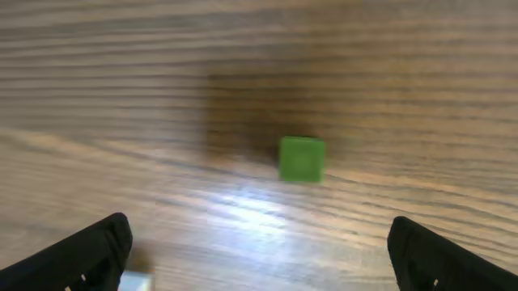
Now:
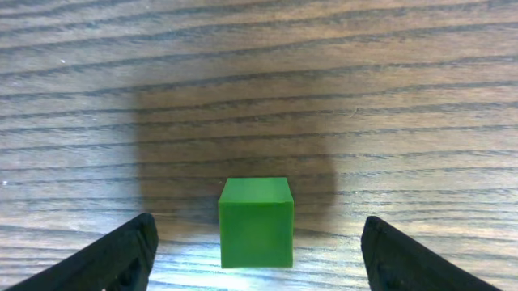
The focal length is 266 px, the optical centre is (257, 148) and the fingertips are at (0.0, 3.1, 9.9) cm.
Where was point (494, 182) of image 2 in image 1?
[455, 154]
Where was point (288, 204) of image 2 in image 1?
[320, 145]
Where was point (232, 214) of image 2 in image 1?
[289, 146]
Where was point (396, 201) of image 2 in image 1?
[389, 161]
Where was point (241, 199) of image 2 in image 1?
[294, 139]
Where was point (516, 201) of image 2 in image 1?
[470, 168]
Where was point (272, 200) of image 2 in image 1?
[312, 141]
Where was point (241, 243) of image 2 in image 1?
[292, 165]
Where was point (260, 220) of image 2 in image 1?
[304, 152]
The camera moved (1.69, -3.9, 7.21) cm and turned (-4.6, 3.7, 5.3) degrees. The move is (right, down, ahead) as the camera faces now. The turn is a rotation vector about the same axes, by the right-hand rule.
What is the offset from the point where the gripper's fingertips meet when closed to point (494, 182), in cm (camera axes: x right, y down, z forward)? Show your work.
Match in image 1: (455, 154)
Lens distortion: small
Without the rotation = (455, 154) rotated by (4.6, -3.7, -5.3) degrees = (429, 116)
Disparity in y = 116 - 182 = -66 px
Pixels from centre = 116 - 148 = -32 px
Depth = (focal length * move down - pixels from centre * move ahead) / disparity = (266 * (-3.9) - (-32) * 7.21) / (-66) = (-1037.4 - (-230.72)) / (-66) = -806.68 / (-66) = 12.2 cm
Right of the camera = (x - centre x) * depth / focal length = (494 - 257) * 12.2 / 266 = 10.9 cm
Down from the camera = (y - centre y) * depth / focal length = (182 - 148) * 12.2 / 266 = 1.6 cm
From the fingertips = (right, down, depth) - fingertips = (10.9, 1.6, 12.2) - (0.0, 3.1, 9.9) = (10.9, -1.5, 2.3) cm
Is that point where the fingertips would close? no
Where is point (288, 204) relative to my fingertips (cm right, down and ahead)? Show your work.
Match in image 1: (320, 145)
Lens distortion: small
Without the rotation = (320, 145) rotated by (4.6, -3.7, -5.3) degrees = (301, 119)
Disparity in y = 119 - 204 = -85 px
Pixels from centre = 119 - 148 = -29 px
Depth = (focal length * move down - pixels from centre * move ahead) / disparity = (266 * (-3.9) - (-29) * 7.21) / (-85) = (-1037.4 - (-209.09)) / (-85) = -828.31 / (-85) = 9.7 cm
Right of the camera = (x - centre x) * depth / focal length = (288 - 257) * 9.7 / 266 = 1.1 cm
Down from the camera = (y - centre y) * depth / focal length = (204 - 148) * 9.7 / 266 = 2.0 cm
From the fingertips = (right, down, depth) - fingertips = (1.1, 2.0, 9.7) - (0.0, 3.1, 9.9) = (1.1, -1.1, -0.2) cm
Is that point where the fingertips would close? yes
